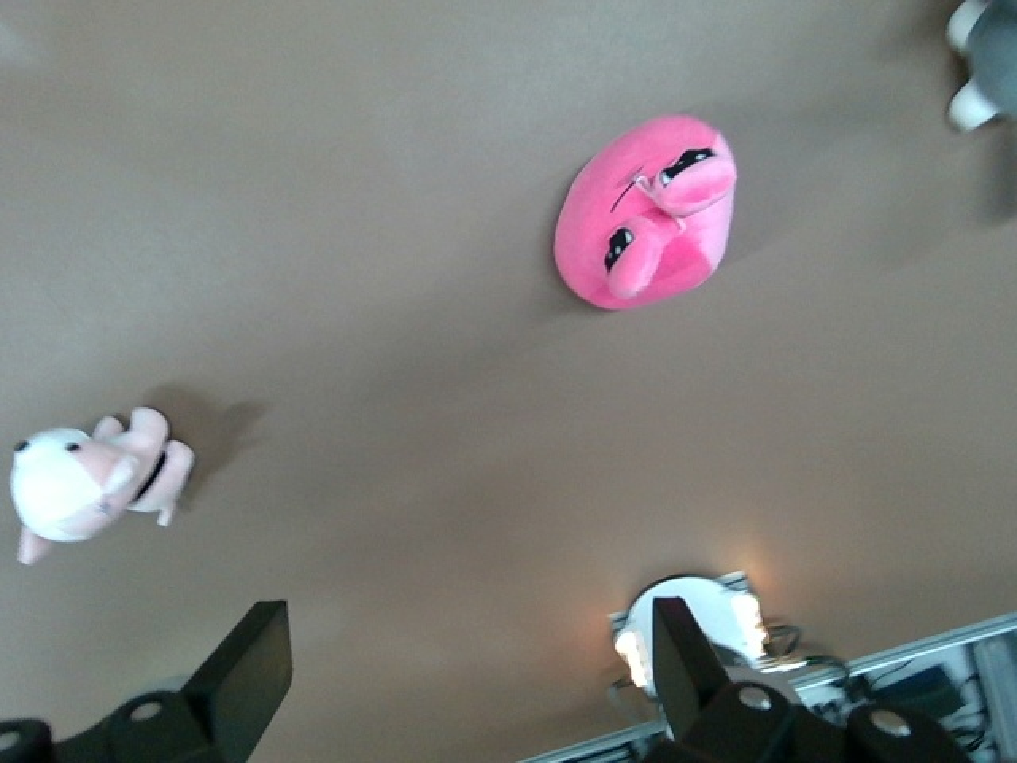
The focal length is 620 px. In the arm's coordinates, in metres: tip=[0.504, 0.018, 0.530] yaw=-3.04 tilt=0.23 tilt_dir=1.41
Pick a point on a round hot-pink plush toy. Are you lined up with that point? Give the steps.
Round hot-pink plush toy: at (644, 221)
Spot straight below the gripper: (527, 274)
Offset right in the picture ≈ 0.096 m
Offset up in the picture ≈ 0.070 m
Picture right, in the arm's axes = (cos(yaw), sin(yaw)) = (cos(-3.04), sin(-3.04)) = (-0.995, -0.101)
Picture up, in the arm's axes = (-sin(yaw), cos(yaw)) = (0.101, -0.995)
Move = offset right * picture right + offset up * picture up = 0.096 * (-0.995, -0.101) + 0.070 * (0.101, -0.995) = (-0.088, -0.079) m
Target = tip + move = (0.504, 0.018) + (-0.088, -0.079) = (0.416, -0.061) m
Distance to move = sqrt((-0.088)^2 + (-0.079)^2) = 0.118 m
Lined up (within 0.02 m)? 0.118 >= 0.02, so no
